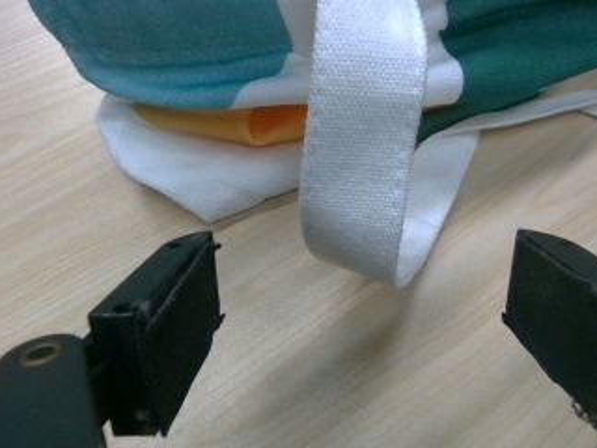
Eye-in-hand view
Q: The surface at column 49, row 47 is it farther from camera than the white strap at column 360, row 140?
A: yes
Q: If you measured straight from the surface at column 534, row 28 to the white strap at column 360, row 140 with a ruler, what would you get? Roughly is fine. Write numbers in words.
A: ninety-three millimetres
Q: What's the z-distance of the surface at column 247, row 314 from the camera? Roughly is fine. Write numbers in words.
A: one hundred forty-eight millimetres
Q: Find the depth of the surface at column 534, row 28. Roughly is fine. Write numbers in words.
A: one hundred thirty millimetres
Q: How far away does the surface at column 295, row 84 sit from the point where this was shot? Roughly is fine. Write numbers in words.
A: one hundred thirty-two millimetres
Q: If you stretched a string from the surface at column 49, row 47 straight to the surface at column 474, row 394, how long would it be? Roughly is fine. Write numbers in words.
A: two hundred eighty millimetres
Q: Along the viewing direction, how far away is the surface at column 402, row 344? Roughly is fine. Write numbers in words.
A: one hundred thirty-six millimetres
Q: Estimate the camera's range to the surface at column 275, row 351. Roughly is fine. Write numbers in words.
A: one hundred forty millimetres
